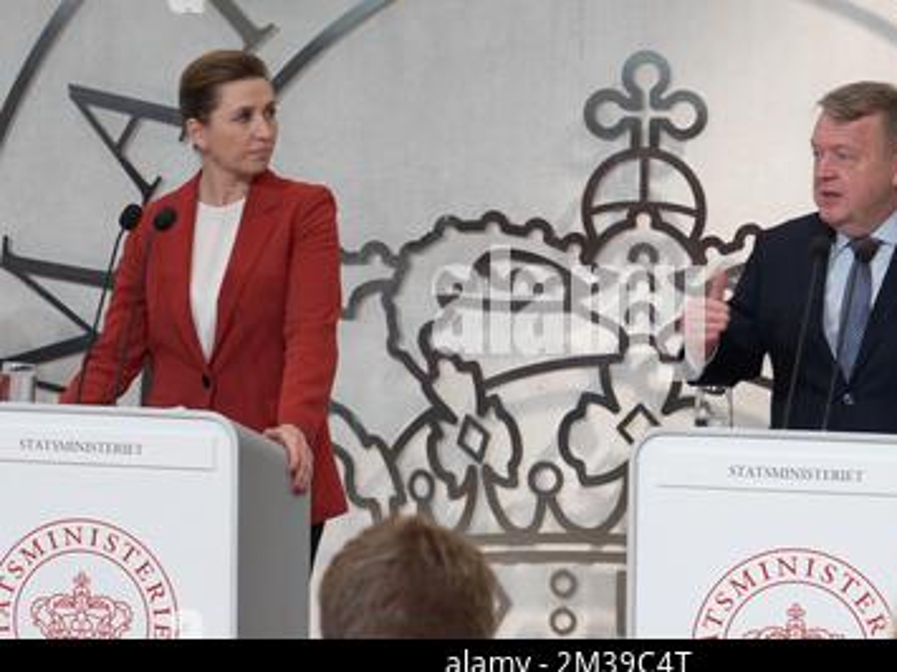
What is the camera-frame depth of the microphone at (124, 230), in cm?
752.3
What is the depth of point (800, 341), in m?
7.697
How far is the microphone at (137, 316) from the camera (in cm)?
794.2
